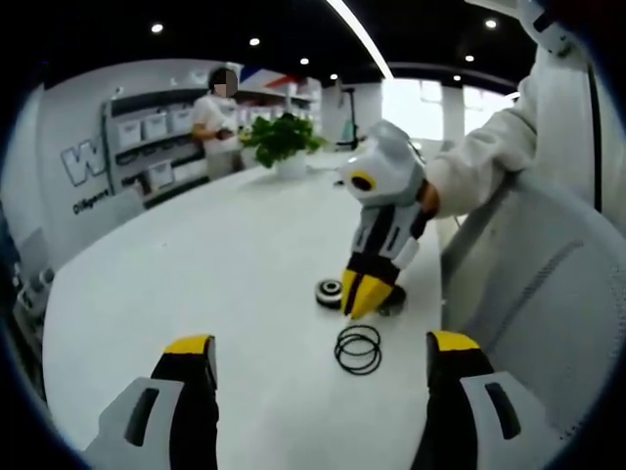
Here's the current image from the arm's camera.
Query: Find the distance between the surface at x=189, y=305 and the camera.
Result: ~25.0 cm.
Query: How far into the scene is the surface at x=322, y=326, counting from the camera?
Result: ~22.3 cm.
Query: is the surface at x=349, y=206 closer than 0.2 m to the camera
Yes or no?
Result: No.
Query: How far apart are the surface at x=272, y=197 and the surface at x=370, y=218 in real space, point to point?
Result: ~50.5 cm.
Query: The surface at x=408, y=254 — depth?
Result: ~18.6 cm.
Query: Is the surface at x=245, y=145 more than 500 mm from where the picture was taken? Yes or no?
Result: Yes.
